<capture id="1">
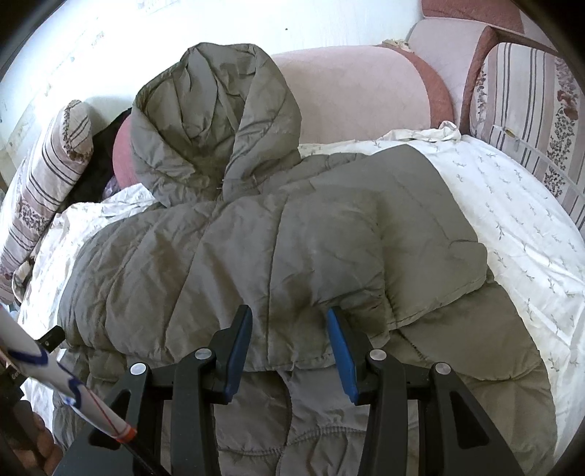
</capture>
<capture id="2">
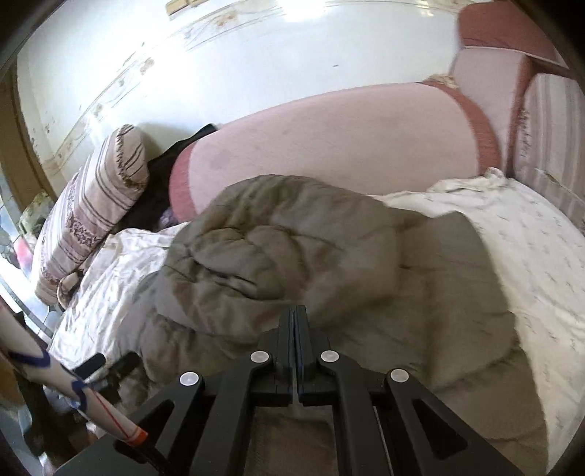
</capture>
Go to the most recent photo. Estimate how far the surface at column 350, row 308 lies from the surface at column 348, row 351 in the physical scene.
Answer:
32 mm
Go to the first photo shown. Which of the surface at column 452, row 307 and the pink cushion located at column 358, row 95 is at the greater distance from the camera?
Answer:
the pink cushion located at column 358, row 95
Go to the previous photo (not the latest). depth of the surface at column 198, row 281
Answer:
150 mm
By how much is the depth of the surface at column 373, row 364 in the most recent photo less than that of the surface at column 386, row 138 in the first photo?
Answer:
220 mm
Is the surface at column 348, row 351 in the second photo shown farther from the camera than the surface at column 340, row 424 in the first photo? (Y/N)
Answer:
Y
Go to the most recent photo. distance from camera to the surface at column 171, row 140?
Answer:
625 mm
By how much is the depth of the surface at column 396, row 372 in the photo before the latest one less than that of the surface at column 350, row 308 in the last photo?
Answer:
96 mm
